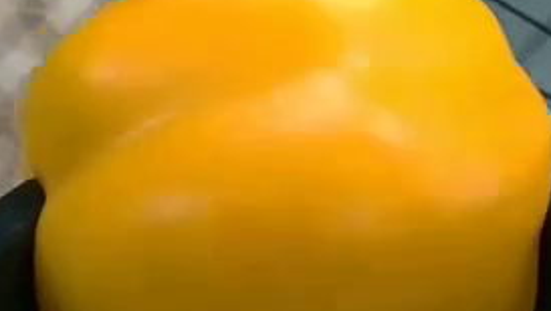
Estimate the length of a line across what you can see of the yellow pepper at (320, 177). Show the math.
Physical span: about 7.9 cm
Opposite edges: (36, 298), (534, 87)
Apparent span = sqrt((534 - 36)^2 + (298 - 87)^2) = 541 px
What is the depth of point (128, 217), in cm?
8.3
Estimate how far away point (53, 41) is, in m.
0.322
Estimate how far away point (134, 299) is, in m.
0.084
